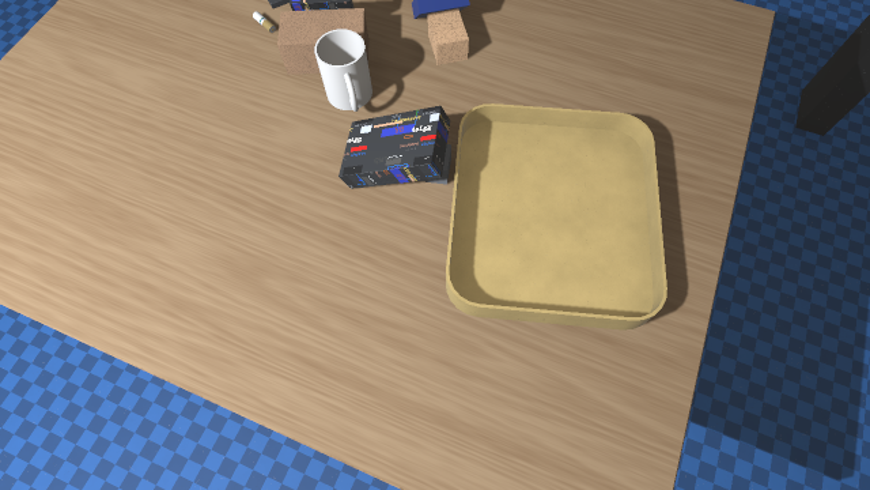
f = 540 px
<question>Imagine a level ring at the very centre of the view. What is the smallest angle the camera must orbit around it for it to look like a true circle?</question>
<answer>25°.</answer>
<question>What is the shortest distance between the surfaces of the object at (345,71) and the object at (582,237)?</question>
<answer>16 centimeters.</answer>
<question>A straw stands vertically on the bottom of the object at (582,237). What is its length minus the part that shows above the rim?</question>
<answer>4 centimeters.</answer>
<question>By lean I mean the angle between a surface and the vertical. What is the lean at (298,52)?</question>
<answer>0°.</answer>
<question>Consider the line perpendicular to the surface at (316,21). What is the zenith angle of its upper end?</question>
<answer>0°.</answer>
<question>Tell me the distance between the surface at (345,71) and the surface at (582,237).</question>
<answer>43 centimeters.</answer>
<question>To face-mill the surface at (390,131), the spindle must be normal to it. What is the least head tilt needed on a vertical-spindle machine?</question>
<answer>24°.</answer>
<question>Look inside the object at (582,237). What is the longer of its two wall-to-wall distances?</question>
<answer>33 centimeters.</answer>
